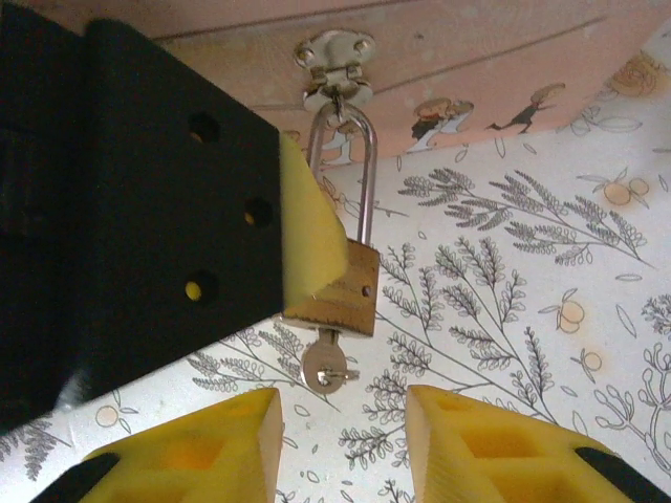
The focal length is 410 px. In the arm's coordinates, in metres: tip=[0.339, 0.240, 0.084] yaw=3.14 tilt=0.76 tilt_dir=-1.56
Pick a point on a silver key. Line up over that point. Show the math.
Silver key: at (326, 364)
Where the gripper would land: (344, 400)
Offset right in the picture ≈ -0.004 m
Offset up in the picture ≈ 0.011 m
Picture right, in the arm's axes = (cos(yaw), sin(yaw)) = (cos(3.14), sin(3.14)) = (-1.000, 0.002)
Picture up, in the arm's axes = (-sin(yaw), cos(yaw)) = (-0.002, -1.000)
Move = offset right × picture right + offset up × picture up = -0.004 × (-1.000, 0.002) + 0.011 × (-0.002, -1.000) = (0.004, -0.011) m
Target = tip + move = (0.339, 0.240) + (0.004, -0.011) = (0.343, 0.229) m
Distance to move = √(0.004² + (-0.011)²) = 0.012 m
Already lined up (within 0.02 m)? 0.012 < 0.02, so yes
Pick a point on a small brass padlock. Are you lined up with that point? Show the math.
Small brass padlock: at (344, 293)
Where the gripper would land: (344, 400)
Offset right in the picture ≈ 0.001 m
Offset up in the picture ≈ 0.029 m
Picture right, in the arm's axes = (cos(yaw), sin(yaw)) = (cos(3.14), sin(3.14)) = (-1.000, 0.002)
Picture up, in the arm's axes = (-sin(yaw), cos(yaw)) = (-0.002, -1.000)
Move = offset right × picture right + offset up × picture up = 0.001 × (-1.000, 0.002) + 0.029 × (-0.002, -1.000) = (-0.001, -0.029) m
Target = tip + move = (0.339, 0.240) + (-0.001, -0.029) = (0.338, 0.211) m
Distance to move = √((-0.001)² + (-0.029)²) = 0.029 m
Lined up (within 0.02 m)? 0.029 ≥ 0.02, so no
